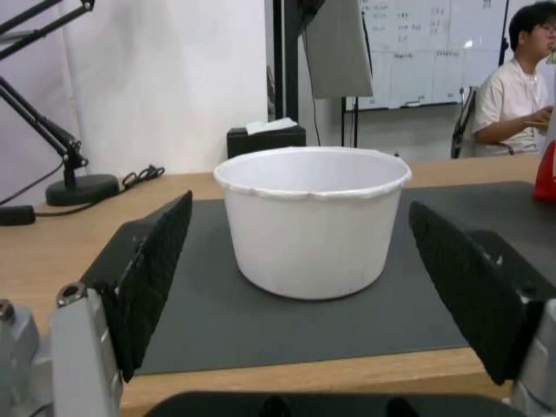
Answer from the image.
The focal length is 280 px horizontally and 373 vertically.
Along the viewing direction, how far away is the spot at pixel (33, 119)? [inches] 23.1 inches
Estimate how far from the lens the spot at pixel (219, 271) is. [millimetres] 348 millimetres
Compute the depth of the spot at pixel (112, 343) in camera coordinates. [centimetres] 7.7 centimetres
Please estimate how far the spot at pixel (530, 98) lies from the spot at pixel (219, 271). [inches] 93.6 inches
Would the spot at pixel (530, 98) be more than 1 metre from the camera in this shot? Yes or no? yes
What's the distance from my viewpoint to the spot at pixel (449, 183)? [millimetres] 640 millimetres
